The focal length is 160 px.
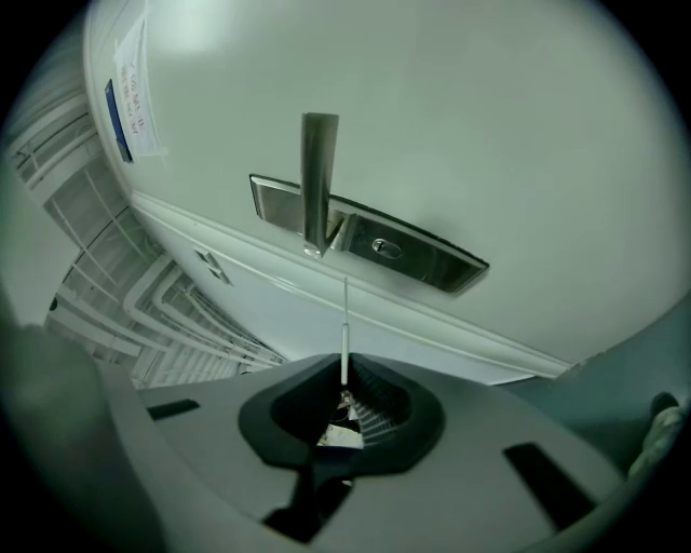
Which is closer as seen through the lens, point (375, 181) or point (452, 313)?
point (375, 181)

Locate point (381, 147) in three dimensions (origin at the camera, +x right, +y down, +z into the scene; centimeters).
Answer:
(3.3, -11.9, 12.9)

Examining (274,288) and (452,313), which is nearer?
(452,313)

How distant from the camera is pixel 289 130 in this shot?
0.136 m

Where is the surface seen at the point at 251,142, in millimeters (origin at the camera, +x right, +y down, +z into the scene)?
(-120, -166, 154)

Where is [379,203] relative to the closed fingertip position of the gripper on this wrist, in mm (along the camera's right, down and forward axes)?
(45, -133, 68)

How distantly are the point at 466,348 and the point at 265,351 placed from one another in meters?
3.735

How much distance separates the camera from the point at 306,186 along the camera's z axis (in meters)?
0.118

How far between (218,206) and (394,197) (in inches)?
13.15

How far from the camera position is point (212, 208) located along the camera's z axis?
28.0 centimetres

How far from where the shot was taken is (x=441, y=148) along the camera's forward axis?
11.1 cm

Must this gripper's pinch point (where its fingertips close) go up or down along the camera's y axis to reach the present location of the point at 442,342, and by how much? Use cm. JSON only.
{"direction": "down", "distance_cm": 11.1}

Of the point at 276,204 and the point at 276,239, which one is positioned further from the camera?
the point at 276,239

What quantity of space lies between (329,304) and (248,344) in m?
3.033

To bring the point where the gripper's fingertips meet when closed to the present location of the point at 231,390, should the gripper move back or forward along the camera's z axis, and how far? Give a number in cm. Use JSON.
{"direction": "back", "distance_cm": 5.7}

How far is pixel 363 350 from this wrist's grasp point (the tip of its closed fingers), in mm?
604

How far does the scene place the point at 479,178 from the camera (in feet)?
0.376

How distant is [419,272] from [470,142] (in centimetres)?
16.3

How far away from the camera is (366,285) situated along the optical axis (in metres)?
0.303

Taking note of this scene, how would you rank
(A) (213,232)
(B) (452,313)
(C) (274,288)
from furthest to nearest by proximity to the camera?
1. (C) (274,288)
2. (A) (213,232)
3. (B) (452,313)

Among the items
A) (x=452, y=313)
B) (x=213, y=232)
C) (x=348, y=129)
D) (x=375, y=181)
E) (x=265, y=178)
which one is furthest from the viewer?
(x=213, y=232)

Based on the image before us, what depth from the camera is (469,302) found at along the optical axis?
0.783ft

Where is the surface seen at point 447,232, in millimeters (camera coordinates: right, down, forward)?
(118, -48, 169)

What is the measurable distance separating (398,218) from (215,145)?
28.6cm

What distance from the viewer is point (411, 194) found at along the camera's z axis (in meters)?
0.154

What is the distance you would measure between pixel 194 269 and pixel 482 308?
4.443ft

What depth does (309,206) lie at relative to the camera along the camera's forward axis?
13.4 centimetres
